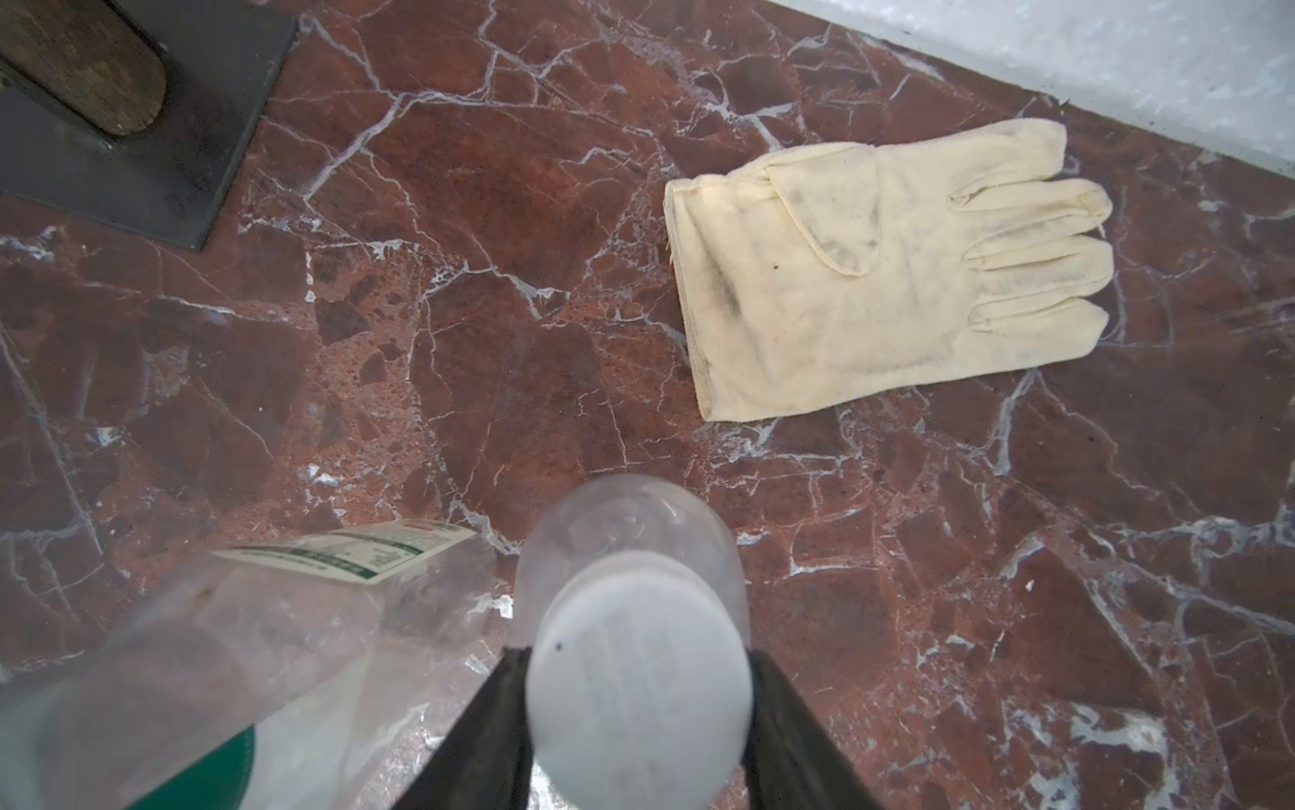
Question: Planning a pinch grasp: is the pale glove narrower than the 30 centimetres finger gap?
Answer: yes

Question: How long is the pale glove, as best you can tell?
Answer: about 24.5 centimetres

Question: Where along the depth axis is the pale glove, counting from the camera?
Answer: about 26.0 centimetres

